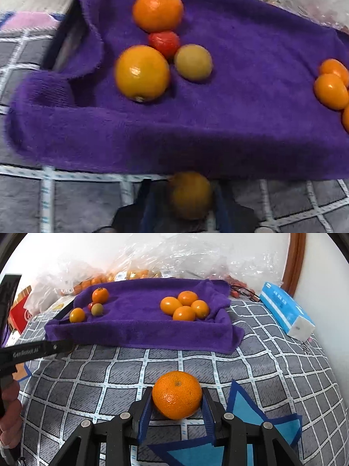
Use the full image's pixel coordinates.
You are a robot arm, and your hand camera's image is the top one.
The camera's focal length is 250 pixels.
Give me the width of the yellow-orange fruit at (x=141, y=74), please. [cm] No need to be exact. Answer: Around 3 centimetres
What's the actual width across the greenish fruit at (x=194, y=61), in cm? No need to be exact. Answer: Around 3 centimetres
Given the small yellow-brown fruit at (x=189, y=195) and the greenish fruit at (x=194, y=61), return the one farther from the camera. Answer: The greenish fruit
